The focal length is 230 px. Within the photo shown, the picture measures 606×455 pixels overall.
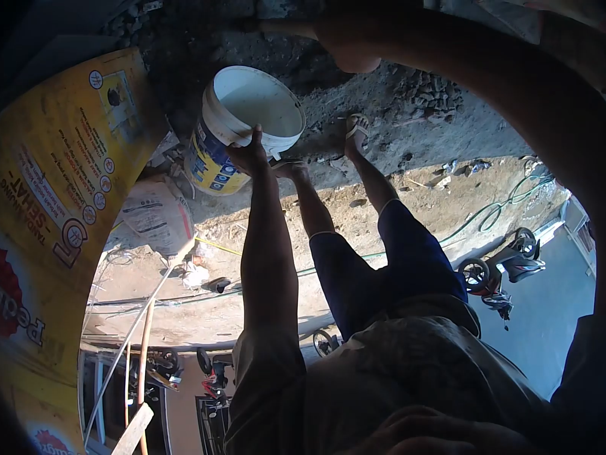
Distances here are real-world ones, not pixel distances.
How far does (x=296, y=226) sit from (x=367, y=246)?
67.0cm

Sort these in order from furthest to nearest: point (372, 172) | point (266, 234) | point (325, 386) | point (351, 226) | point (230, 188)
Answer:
point (351, 226), point (372, 172), point (230, 188), point (266, 234), point (325, 386)

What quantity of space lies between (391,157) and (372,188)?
0.390 m

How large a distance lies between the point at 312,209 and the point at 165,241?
0.820 metres

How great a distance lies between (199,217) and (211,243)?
354mm

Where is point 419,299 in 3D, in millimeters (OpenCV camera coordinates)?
(286, 181, 506)

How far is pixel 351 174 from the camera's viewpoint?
1.203m

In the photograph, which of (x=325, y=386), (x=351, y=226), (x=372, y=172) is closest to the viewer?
(x=325, y=386)

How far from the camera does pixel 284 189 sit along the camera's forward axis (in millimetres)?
1230

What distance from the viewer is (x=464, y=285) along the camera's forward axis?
19.76 inches

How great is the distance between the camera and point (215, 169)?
659mm

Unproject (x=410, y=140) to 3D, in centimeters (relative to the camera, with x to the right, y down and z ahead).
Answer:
(54.0, -43.8, 103.3)

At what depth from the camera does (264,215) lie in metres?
0.404

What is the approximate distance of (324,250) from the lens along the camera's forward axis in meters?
0.735

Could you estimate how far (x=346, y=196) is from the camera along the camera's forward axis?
1.463 metres

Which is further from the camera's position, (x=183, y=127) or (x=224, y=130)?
(x=183, y=127)

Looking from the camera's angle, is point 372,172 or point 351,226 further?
point 351,226

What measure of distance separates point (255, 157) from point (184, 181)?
74.4 centimetres

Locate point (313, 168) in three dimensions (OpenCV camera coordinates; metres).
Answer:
(0.049, -0.287, 1.117)

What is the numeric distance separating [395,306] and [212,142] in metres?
0.642

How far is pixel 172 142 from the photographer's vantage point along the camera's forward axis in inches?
32.18

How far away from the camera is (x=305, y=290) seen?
7.970 ft
